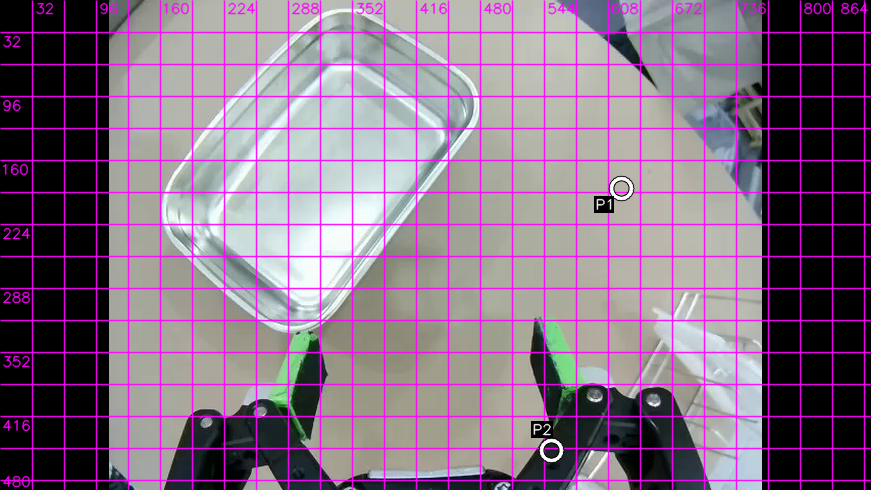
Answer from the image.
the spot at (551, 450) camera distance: 2.9 inches
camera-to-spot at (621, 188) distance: 11.3 inches
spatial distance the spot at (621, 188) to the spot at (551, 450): 10.7 inches
